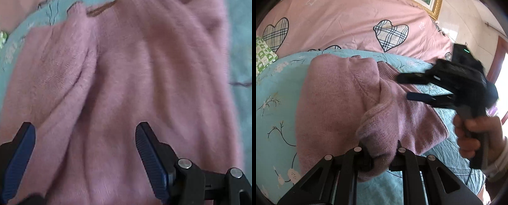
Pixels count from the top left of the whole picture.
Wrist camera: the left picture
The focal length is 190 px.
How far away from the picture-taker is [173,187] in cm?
7.7

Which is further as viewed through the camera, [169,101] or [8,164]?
[169,101]

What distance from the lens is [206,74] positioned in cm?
13.5

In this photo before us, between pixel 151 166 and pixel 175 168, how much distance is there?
0.014 m

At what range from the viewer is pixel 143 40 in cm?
18.1

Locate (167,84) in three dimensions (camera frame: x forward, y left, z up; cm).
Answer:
(14.5, -3.2, 1.3)

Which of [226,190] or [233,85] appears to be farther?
[233,85]

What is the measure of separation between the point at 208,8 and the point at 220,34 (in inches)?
1.16

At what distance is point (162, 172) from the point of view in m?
0.082

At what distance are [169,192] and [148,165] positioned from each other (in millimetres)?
25

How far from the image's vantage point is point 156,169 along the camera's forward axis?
0.088 metres

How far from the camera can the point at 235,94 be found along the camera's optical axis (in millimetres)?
139

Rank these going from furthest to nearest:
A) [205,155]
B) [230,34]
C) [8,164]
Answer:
[230,34] → [205,155] → [8,164]

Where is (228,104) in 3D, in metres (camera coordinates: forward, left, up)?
(0.125, -0.075, -0.004)

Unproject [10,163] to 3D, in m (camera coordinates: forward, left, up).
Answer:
(0.072, 0.050, -0.029)

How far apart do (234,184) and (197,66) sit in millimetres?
94

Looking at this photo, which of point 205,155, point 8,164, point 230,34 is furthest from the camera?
point 230,34

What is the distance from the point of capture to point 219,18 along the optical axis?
142 mm

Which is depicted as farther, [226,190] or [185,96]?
[185,96]

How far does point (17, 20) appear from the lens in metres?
0.442

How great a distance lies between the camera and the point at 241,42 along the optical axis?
5.67 inches

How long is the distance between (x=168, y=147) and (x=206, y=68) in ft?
0.241

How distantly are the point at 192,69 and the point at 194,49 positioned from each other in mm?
18
